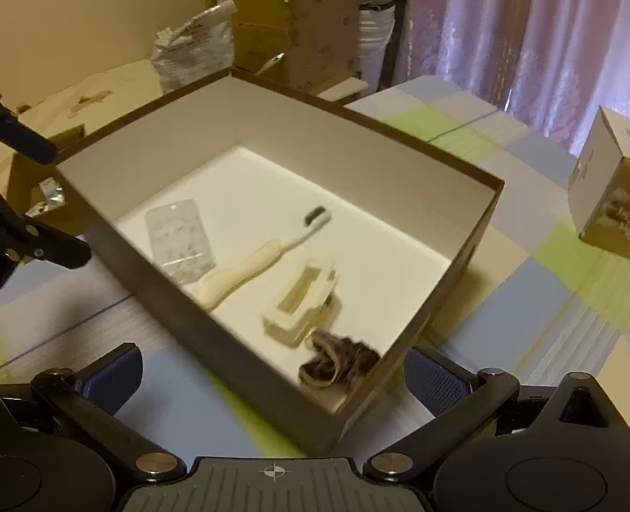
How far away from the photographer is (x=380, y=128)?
0.365 meters

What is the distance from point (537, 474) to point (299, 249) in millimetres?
364

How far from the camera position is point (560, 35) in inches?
41.69

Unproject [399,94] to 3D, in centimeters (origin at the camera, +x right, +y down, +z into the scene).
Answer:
(15.0, -27.4, 64.3)

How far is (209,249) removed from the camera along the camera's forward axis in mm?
374

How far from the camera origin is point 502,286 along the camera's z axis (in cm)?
38.9

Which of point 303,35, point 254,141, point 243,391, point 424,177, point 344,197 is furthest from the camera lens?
point 303,35

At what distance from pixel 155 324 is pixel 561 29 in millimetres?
1498

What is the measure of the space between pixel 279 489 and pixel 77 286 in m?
0.391

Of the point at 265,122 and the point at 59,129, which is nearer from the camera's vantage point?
the point at 265,122

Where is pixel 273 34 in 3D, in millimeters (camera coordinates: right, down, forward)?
(-111, -665, 1073)

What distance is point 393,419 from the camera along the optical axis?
0.980 ft

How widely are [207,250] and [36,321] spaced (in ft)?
0.634

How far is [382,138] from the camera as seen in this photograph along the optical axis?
14.58 inches

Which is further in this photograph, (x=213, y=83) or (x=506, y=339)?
(x=213, y=83)

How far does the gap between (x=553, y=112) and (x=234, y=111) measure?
4.297 ft

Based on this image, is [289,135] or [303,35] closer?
[289,135]

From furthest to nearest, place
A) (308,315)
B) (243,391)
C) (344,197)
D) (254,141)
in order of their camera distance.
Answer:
(254,141), (344,197), (308,315), (243,391)

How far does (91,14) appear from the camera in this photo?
1.190 meters

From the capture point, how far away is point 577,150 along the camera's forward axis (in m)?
1.286

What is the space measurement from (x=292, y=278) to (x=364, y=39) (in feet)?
4.480

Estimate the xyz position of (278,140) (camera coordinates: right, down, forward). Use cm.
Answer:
(-4.2, -13.8, 46.8)

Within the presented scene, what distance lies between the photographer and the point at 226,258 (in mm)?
398
